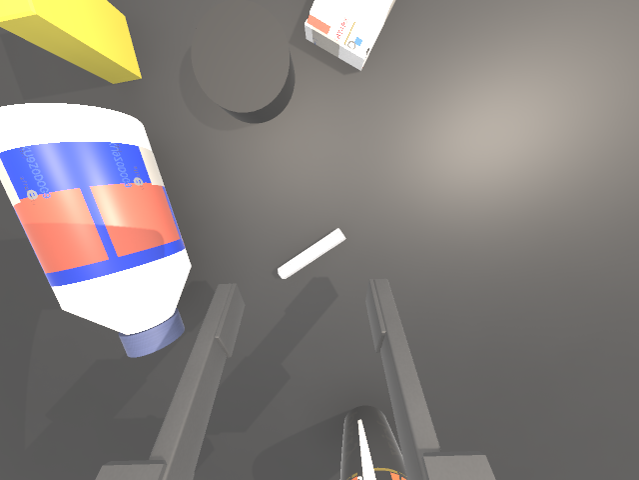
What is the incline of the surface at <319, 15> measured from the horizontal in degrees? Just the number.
0

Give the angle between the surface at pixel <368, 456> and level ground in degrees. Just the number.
83

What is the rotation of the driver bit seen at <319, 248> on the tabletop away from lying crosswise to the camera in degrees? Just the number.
35

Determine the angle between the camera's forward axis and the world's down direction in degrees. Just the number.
12

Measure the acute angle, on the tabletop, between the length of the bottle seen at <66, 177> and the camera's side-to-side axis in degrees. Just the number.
78

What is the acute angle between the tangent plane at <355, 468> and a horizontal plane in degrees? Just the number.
83

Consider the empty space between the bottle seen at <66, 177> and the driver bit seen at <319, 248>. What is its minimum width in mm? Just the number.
53

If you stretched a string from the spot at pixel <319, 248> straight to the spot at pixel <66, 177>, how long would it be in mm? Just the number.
122

